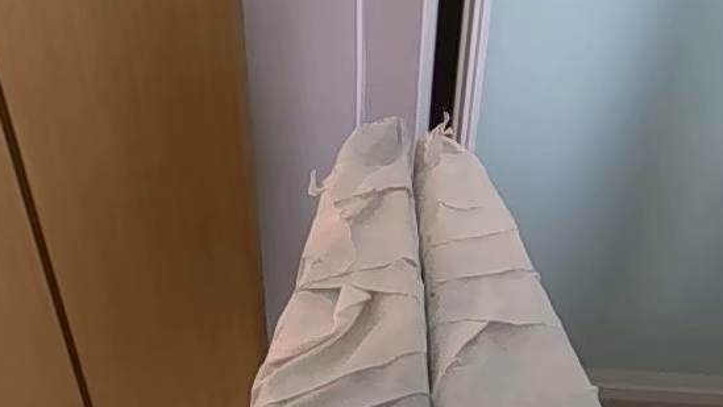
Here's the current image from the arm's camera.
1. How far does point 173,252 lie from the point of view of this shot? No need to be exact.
65 cm
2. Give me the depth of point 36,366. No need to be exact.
75 cm
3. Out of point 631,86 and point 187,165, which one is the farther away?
Point 631,86
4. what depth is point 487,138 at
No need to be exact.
78 cm
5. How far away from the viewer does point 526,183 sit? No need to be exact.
81 cm
